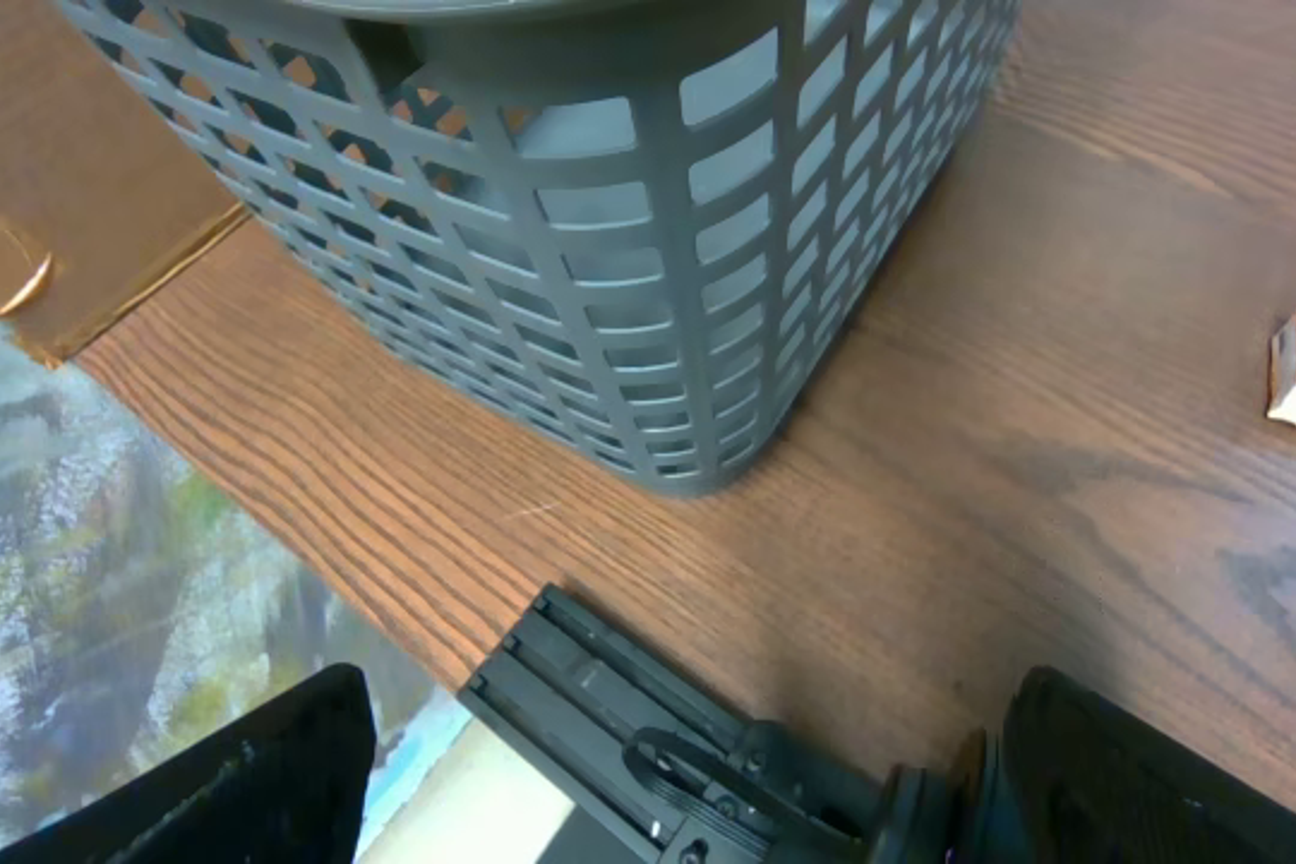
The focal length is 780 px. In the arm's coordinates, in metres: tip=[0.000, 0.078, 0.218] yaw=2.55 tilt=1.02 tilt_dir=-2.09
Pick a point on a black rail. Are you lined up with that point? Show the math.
Black rail: at (702, 745)
Spot straight below the gripper: (745, 850)
Gap right in the image ≈ -0.015 m
Gap up in the image ≈ 0.035 m
Image right, in the arm's axes = (cos(yaw), sin(yaw)) = (cos(2.55), sin(2.55)) = (-0.830, 0.558)
Image up, in the arm's axes = (-sin(yaw), cos(yaw)) = (-0.558, -0.830)
Move = gap right * image right + gap up * image up = -0.015 * (-0.830, 0.558) + 0.035 * (-0.558, -0.830) = (-0.007, -0.037) m
New position = tip + move = (0.000, 0.078) + (-0.007, -0.037) = (-0.007, 0.041) m
Distance to move = sqrt((-0.007)^2 + (-0.037)^2) = 0.038 m
Lined up (within 0.02 m)? 0.038 >= 0.02, so no
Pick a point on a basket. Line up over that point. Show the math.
Basket: at (627, 217)
Spot straight below the gripper: (745, 850)
Gap right in the image ≈ -0.016 m
Gap up in the image ≈ 0.121 m
Image right, in the arm's axes = (cos(yaw), sin(yaw)) = (cos(2.55), sin(2.55)) = (-0.830, 0.558)
Image up, in the arm's axes = (-sin(yaw), cos(yaw)) = (-0.558, -0.830)
Move = gap right * image right + gap up * image up = -0.016 * (-0.830, 0.558) + 0.121 * (-0.558, -0.830) = (-0.054, -0.109) m
New position = tip + move = (0.000, 0.078) + (-0.054, -0.109) = (-0.054, -0.031) m
Distance to move = sqrt((-0.054)^2 + (-0.109)^2) = 0.122 m
Already lined up (within 0.02 m)? 0.122 >= 0.02, so no
